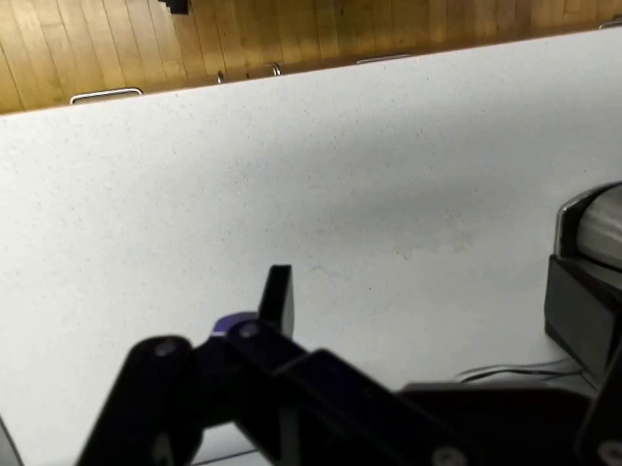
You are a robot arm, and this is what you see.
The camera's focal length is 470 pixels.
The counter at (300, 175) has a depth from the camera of 68.5 cm.
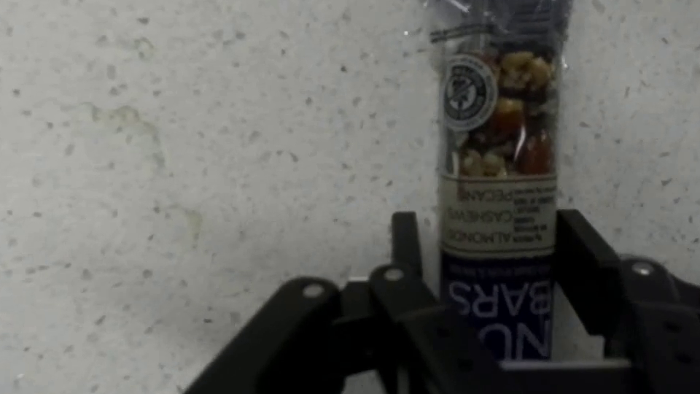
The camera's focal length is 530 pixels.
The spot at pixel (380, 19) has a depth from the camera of 15.6 cm.
